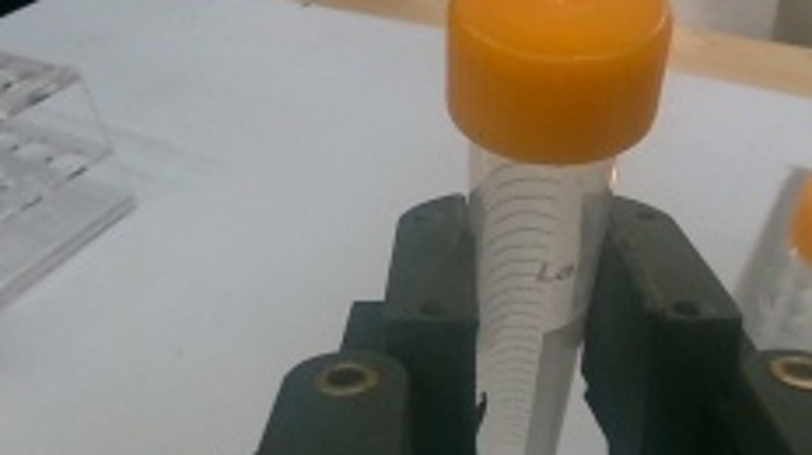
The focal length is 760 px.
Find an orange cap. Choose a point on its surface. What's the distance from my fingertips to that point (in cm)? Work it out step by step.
Where the fingertips would meet: at (535, 313), depth ≈ 11.2 cm
Orange cap: at (561, 15), depth ≈ 6.0 cm
Ahead = object depth - fingertip depth = 6.0 - 11.2 = -5.2 cm
Right of the fingertips ≈ -0.2 cm
Down from the fingertips ≈ -2.7 cm
Total distance = sqrt(ahead^2 + right^2 + down^2) = sqrt((-5.2)^2 + (-0.2)^2 + (-2.7)^2) = 5.9 cm
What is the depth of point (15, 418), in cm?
27.0
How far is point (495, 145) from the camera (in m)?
0.066
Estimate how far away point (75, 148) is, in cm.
34.3
